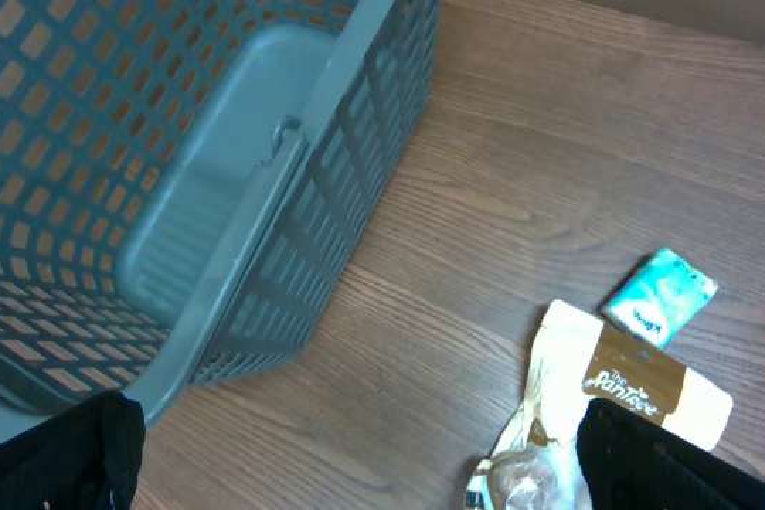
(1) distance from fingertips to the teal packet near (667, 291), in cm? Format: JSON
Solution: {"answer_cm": 38.2}
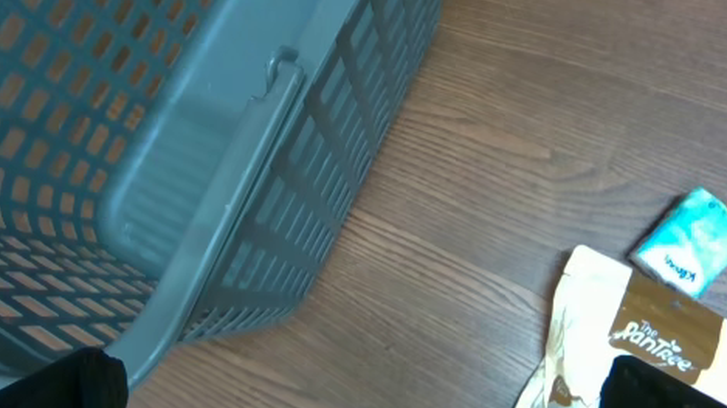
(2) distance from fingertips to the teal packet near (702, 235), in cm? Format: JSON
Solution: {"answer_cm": 38.3}
